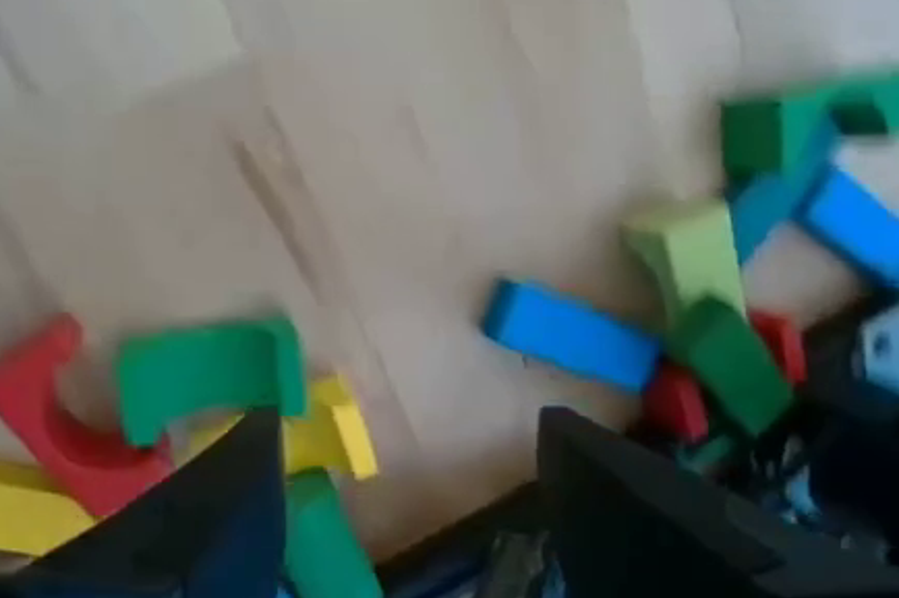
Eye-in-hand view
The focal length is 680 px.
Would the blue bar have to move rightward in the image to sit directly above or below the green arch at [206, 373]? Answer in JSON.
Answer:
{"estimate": "no"}
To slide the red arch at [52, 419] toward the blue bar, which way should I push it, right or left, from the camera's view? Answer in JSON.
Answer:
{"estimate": "right"}
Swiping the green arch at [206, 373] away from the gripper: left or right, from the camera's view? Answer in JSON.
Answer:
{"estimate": "left"}
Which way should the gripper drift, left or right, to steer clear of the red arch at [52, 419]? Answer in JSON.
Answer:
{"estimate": "right"}
